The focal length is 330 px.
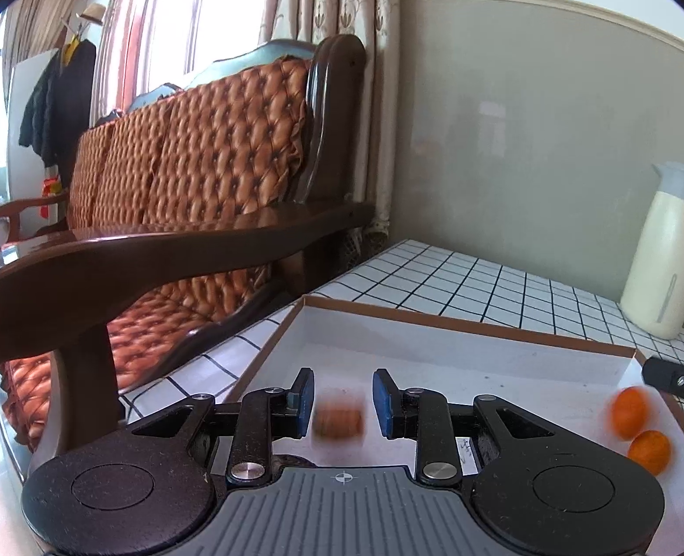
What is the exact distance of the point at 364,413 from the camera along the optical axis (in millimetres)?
215

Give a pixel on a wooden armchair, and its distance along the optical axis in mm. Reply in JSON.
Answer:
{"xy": [191, 192], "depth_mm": 642}

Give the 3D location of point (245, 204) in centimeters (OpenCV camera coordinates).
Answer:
(-17.1, -13.2, 55.8)

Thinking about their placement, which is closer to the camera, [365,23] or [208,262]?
[208,262]

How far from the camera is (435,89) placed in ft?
1.808

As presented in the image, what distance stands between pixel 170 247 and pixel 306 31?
0.592 meters

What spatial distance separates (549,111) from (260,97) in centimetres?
53.9

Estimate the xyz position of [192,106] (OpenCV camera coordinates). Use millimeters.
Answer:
(-368, -430, 669)

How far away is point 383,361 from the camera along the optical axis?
26.7 cm

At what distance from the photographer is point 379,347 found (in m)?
0.272

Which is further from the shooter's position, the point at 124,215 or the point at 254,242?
the point at 124,215

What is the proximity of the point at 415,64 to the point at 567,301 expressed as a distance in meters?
0.530

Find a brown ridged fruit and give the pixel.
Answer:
(338, 422)

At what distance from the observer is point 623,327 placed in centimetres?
35.2

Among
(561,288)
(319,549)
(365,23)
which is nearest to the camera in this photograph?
(319,549)

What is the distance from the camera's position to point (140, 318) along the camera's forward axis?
1.908ft

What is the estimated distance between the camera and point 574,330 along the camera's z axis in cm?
34.3

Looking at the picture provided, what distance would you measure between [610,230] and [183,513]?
66.8cm

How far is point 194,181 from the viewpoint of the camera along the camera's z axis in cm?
64.0
